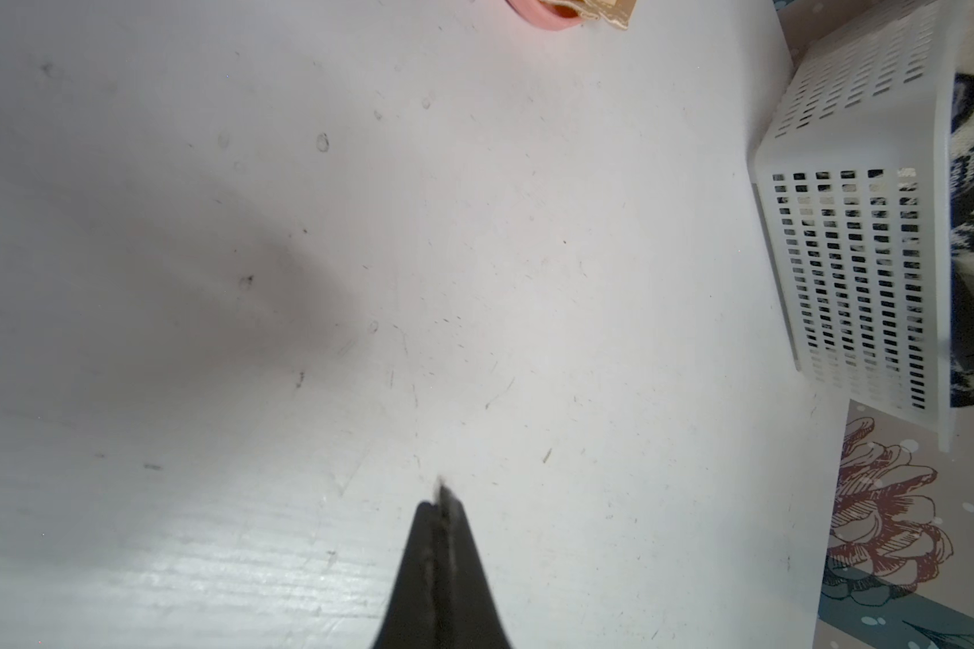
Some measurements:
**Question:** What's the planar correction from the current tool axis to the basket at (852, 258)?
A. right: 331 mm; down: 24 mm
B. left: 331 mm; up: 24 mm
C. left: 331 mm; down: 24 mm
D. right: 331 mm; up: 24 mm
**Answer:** A

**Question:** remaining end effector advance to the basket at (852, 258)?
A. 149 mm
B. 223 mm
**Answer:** B

